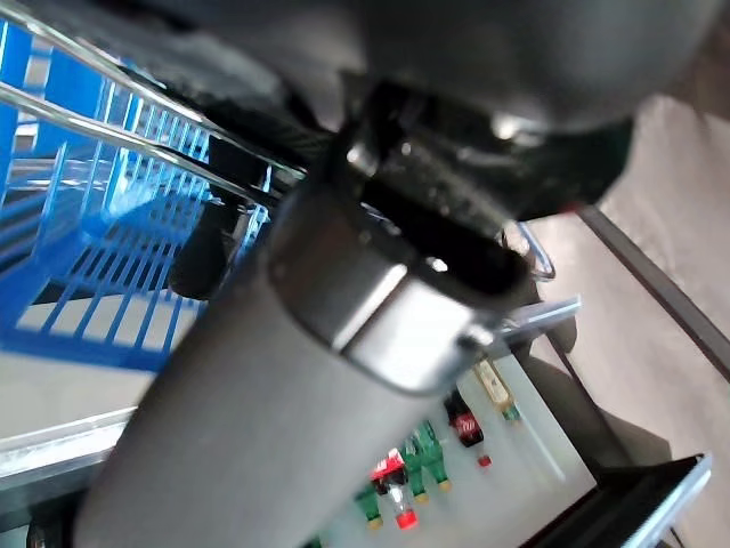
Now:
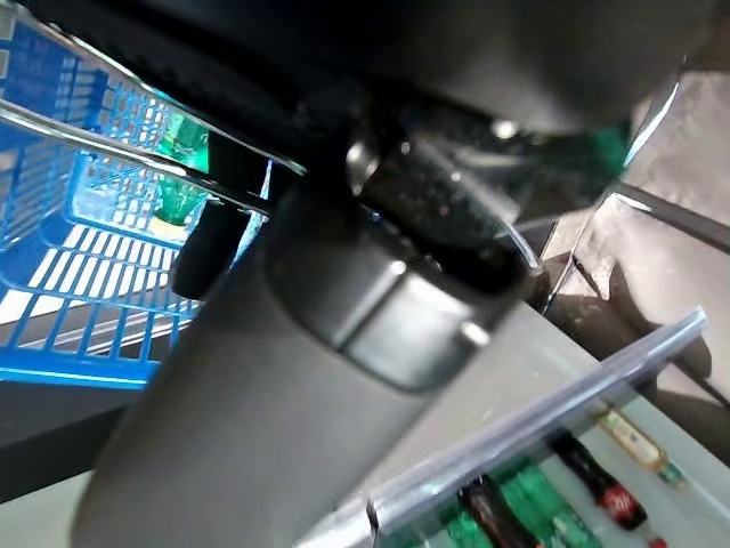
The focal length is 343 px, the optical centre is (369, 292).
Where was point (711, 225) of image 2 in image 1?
[616, 231]
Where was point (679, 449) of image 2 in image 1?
[526, 399]
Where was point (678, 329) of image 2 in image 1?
[557, 307]
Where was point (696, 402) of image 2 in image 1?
[553, 370]
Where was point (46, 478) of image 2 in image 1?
out of view
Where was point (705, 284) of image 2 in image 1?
[593, 279]
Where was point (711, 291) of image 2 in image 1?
[595, 286]
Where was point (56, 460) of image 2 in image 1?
out of view
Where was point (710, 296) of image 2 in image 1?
[593, 289]
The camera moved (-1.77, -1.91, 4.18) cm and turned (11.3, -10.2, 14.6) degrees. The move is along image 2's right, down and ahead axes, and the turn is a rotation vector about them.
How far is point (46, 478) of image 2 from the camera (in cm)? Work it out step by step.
Same point in image 1: out of view, so can't triangulate
Depth ≈ 64.5 cm
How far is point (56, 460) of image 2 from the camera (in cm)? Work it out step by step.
Same point in image 1: out of view, so can't triangulate
Depth ≈ 63.3 cm
